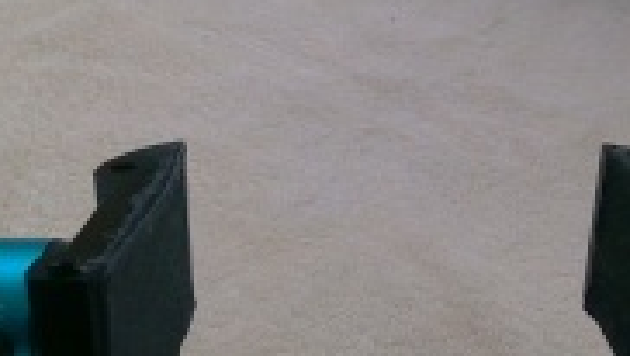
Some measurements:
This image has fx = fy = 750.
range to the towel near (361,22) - 0.28 meters
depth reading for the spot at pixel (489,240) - 0.22 meters
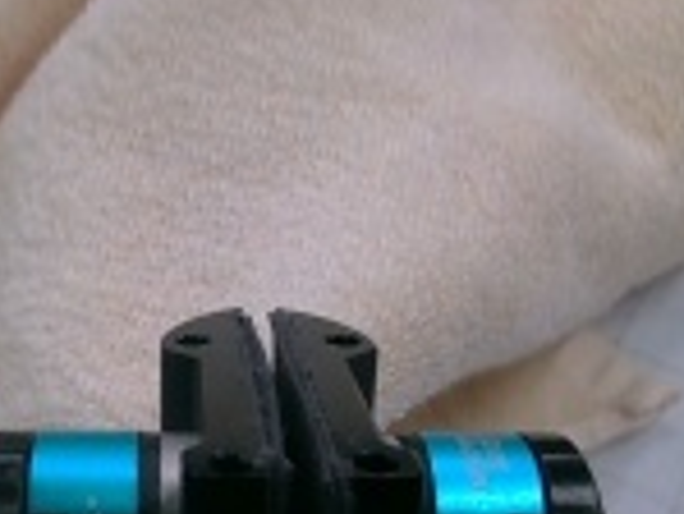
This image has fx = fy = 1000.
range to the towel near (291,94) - 0.19 meters
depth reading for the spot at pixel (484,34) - 0.21 meters
